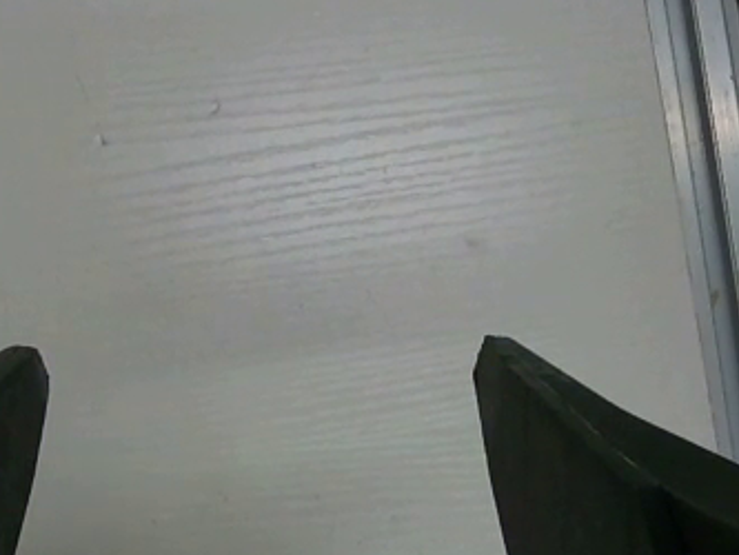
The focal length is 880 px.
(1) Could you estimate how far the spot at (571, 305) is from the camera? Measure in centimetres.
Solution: 27.6 cm
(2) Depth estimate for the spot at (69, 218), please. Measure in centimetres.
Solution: 26.9 cm
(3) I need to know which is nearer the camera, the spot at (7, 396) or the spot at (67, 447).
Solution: The spot at (7, 396)
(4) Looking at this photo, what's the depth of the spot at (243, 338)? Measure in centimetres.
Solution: 27.0 cm
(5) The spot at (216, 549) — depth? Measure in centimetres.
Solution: 26.6 cm
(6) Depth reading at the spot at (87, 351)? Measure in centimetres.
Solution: 26.7 cm
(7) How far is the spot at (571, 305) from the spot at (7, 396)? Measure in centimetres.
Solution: 18.9 cm
